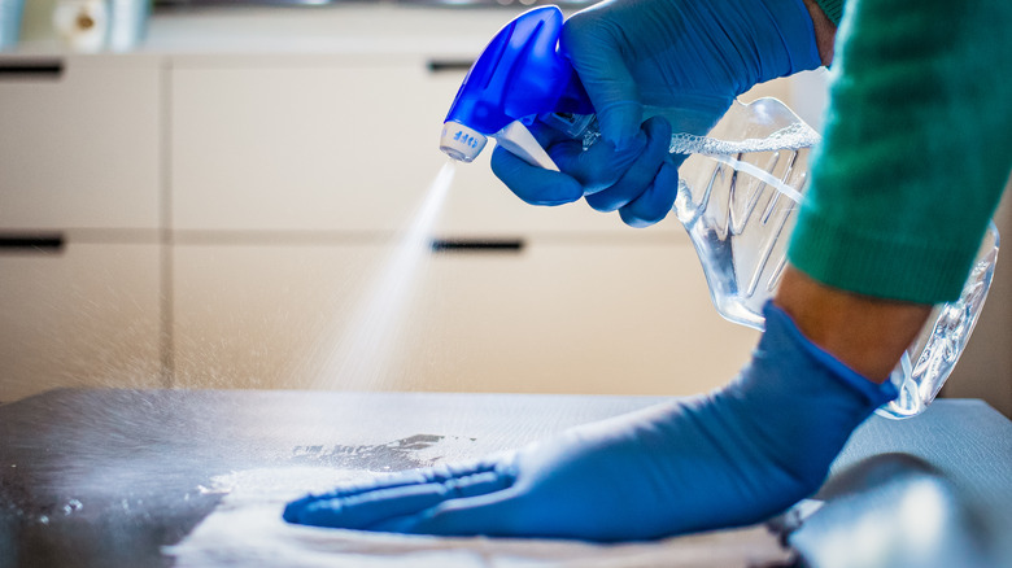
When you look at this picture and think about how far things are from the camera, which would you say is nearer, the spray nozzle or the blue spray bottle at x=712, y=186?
spray nozzle

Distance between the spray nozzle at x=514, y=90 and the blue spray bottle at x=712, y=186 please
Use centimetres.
19.9

